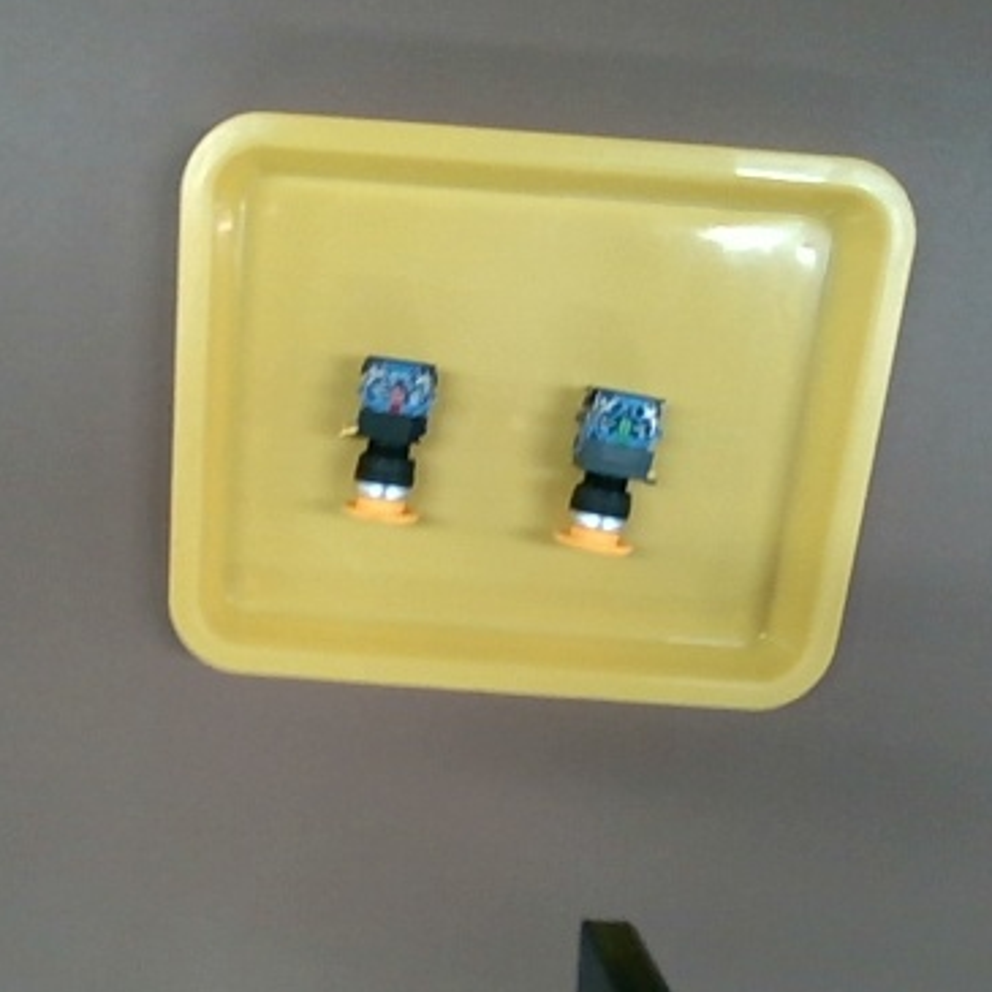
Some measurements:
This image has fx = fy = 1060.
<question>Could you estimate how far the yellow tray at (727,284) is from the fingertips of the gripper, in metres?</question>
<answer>0.436 m</answer>
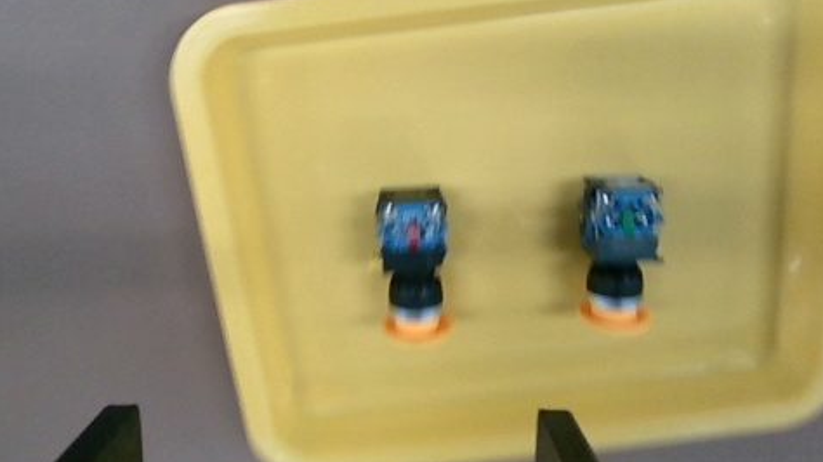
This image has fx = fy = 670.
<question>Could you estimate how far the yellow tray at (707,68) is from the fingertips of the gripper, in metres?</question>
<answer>0.275 m</answer>
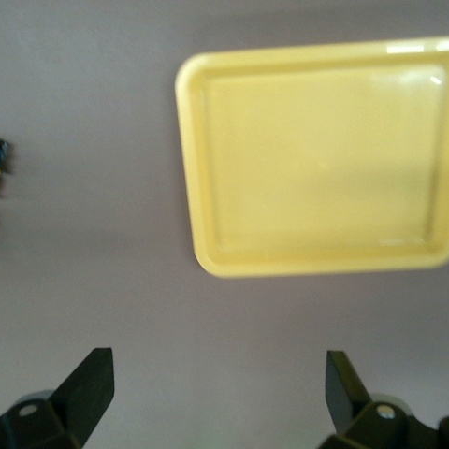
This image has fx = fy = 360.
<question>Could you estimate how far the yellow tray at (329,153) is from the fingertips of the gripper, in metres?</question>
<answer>0.332 m</answer>
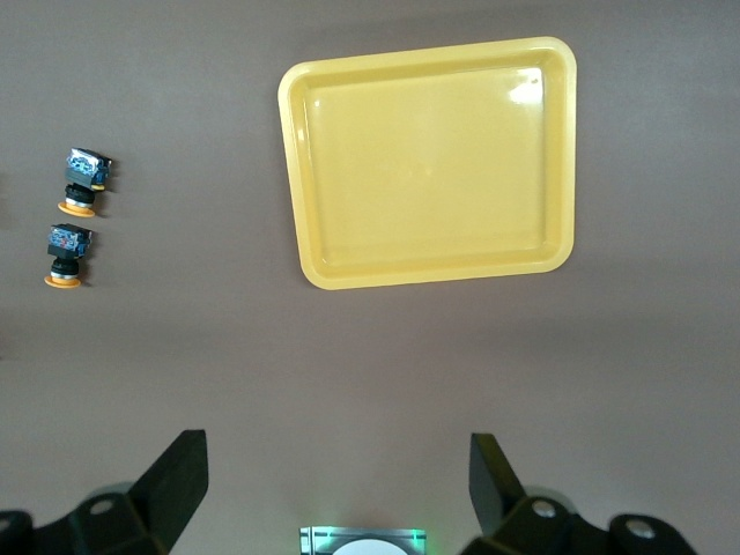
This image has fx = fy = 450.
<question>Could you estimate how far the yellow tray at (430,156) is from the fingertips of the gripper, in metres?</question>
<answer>0.439 m</answer>
